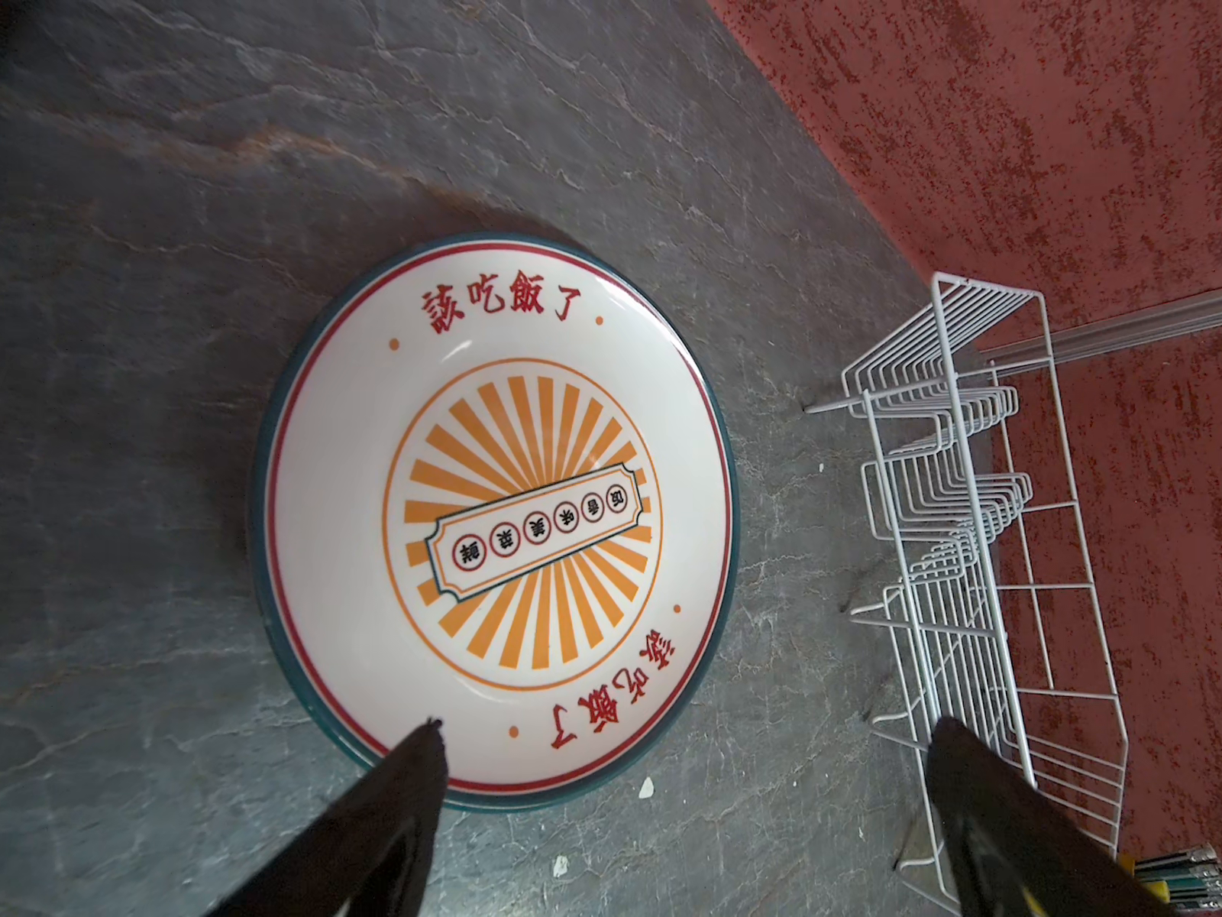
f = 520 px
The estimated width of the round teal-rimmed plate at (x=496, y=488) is 200 millimeters.
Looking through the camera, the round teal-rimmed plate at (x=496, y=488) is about 206 millimeters away.
